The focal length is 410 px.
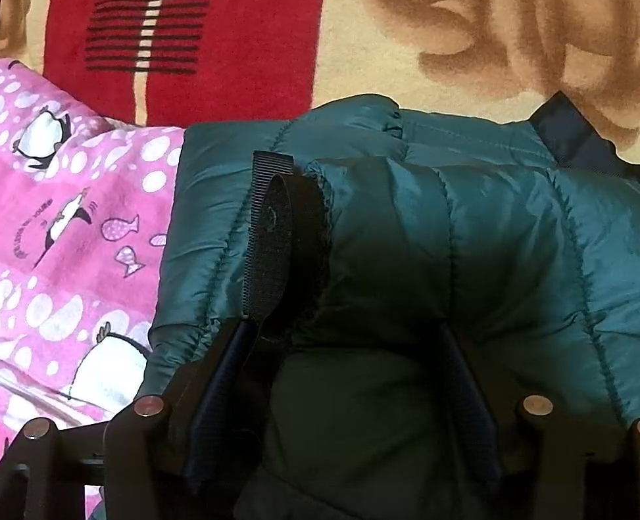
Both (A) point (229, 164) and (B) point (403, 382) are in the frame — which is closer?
(B) point (403, 382)

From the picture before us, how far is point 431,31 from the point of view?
19.6 centimetres

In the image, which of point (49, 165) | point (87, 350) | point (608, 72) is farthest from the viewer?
point (49, 165)

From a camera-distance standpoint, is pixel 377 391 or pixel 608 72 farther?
pixel 608 72

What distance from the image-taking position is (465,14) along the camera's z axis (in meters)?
0.187

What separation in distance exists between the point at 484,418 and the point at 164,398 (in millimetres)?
66

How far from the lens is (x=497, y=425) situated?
0.224 ft

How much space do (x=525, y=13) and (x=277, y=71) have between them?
15.5cm

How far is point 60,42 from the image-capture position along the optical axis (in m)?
0.262

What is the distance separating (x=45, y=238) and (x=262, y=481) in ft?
0.613

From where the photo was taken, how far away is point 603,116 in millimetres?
184

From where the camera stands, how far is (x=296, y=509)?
0.078 m

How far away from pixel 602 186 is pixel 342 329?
0.320 ft

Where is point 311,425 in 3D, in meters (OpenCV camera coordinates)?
(-0.002, 0.039, 0.089)

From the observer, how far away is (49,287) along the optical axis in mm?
154

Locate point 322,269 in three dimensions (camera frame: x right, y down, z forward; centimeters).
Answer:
(0.1, 0.2, 8.9)

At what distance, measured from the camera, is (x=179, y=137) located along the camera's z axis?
221 mm

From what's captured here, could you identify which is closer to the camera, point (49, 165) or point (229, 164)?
point (229, 164)

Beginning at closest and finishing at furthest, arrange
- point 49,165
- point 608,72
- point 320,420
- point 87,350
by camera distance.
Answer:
point 320,420
point 87,350
point 608,72
point 49,165

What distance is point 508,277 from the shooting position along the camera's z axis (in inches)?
4.06

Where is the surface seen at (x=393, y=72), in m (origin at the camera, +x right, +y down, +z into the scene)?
(0.041, -0.106, 0.210)
